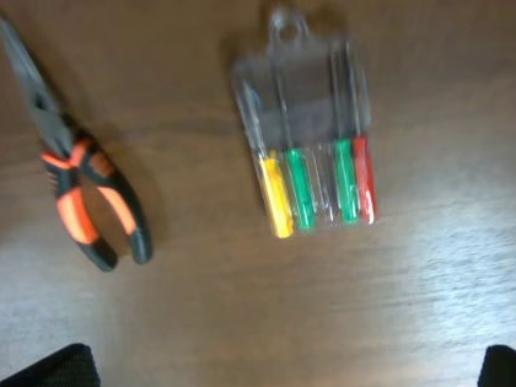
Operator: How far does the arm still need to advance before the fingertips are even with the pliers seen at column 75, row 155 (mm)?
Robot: 170 millimetres.
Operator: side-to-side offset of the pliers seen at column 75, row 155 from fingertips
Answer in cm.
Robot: 13.3 centimetres left.
